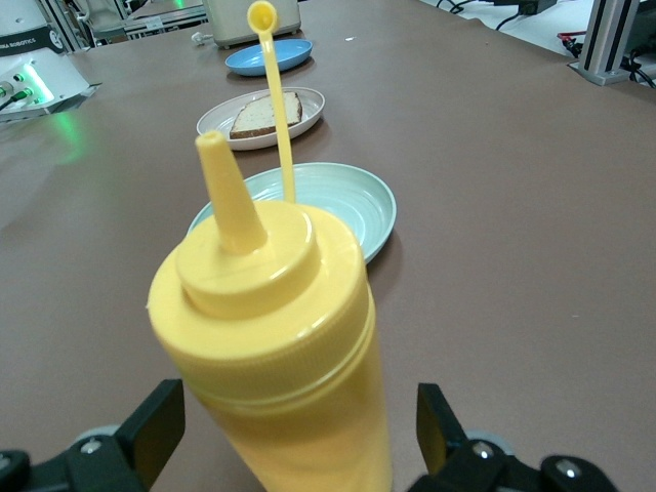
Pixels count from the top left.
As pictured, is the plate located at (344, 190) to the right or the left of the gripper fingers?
Right.

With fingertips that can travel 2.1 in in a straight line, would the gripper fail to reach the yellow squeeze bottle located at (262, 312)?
Yes.

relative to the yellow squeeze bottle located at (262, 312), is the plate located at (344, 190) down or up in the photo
Up.

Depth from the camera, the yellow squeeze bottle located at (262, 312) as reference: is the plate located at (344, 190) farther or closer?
Farther.

